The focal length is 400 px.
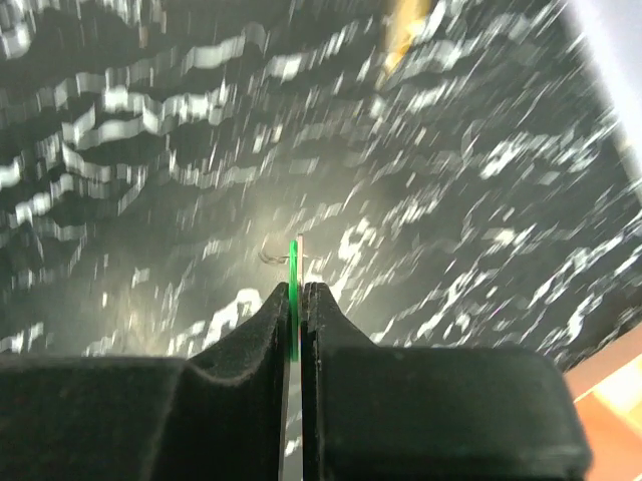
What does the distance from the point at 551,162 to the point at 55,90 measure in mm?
523

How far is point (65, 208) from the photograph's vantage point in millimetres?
339

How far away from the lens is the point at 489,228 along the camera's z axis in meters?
0.441

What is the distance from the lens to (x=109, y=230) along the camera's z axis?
347 millimetres

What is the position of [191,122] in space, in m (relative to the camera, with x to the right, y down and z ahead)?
(-0.122, -0.114, 0.368)

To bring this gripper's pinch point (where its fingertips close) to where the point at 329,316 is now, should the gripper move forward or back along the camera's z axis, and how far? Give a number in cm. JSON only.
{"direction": "back", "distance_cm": 4.6}

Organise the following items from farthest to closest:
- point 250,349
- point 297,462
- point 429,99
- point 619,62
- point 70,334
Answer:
point 619,62
point 429,99
point 297,462
point 70,334
point 250,349

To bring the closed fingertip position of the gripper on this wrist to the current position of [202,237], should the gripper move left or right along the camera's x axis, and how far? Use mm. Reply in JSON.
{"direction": "left", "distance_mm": 103}

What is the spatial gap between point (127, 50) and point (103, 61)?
2.3 cm

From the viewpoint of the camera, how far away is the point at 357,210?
1.326 ft

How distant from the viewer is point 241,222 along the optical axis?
0.375m

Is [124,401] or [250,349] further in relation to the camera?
[250,349]

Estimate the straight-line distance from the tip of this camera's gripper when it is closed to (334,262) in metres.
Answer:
0.247

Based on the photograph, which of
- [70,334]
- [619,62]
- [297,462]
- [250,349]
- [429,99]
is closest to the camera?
[250,349]

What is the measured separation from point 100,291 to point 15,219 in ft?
0.298

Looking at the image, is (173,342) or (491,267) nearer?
(173,342)

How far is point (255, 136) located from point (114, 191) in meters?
0.137

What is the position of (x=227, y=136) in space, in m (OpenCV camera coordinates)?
(-0.090, -0.102, 0.376)

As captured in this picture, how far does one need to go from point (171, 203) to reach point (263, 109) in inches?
4.99

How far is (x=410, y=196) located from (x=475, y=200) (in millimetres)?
80

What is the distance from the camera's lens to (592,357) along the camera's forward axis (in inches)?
18.38

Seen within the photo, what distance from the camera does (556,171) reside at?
1.532 ft

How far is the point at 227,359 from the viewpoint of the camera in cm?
7.5

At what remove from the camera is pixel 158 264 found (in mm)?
356

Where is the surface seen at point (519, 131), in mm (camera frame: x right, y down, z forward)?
(230, -131, 457)

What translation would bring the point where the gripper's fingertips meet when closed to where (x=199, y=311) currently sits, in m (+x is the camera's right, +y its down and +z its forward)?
(-0.105, 0.045, 0.213)

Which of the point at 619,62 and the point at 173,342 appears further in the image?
the point at 619,62
